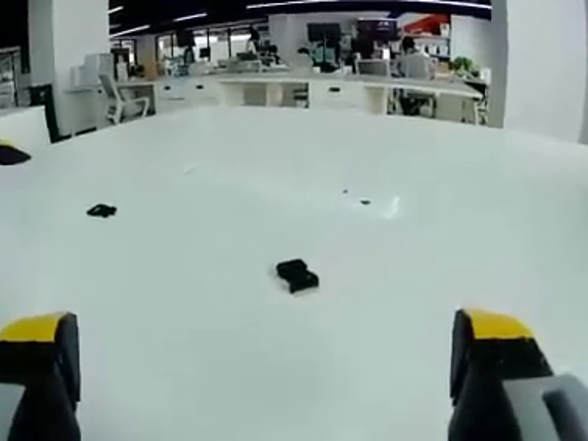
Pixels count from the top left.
The scene depth at pixel 88,106 is 3.79 m.
The depth of pixel 38,19 is 3.03 m.
Out of pixel 493,184 and pixel 407,429, closest to the camera is pixel 407,429.
